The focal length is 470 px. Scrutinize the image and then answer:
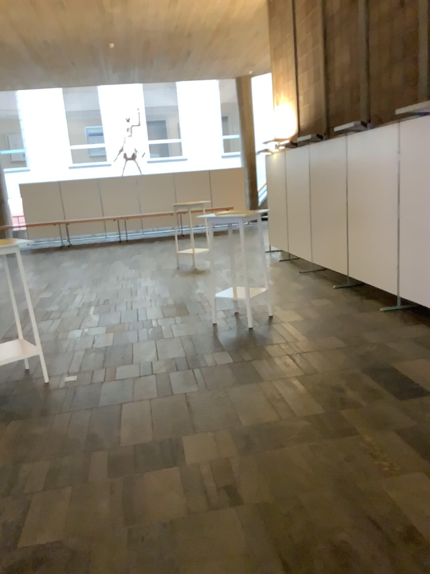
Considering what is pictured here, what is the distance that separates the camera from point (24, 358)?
395 cm

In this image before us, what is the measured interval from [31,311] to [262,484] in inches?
105

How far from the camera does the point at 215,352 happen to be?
430cm

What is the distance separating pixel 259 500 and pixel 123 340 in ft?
9.14

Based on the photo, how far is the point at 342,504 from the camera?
2.19m

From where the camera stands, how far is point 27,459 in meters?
2.79

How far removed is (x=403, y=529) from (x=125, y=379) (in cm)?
241

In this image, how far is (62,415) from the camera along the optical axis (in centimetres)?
332

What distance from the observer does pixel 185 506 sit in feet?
7.43

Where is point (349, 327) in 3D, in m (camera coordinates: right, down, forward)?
(1.29, 0.41, 4.58)

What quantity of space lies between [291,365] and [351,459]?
1350 mm

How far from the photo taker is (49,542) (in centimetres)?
212

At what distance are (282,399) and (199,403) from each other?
577 mm

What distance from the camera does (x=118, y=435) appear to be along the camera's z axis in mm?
2975

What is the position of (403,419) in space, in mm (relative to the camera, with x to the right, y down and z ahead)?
(1136, 812, 2873)

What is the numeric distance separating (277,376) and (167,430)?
3.44 ft

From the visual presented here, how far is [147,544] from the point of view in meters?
2.04

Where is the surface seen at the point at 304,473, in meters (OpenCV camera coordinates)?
(0.46, 0.97, 2.44)
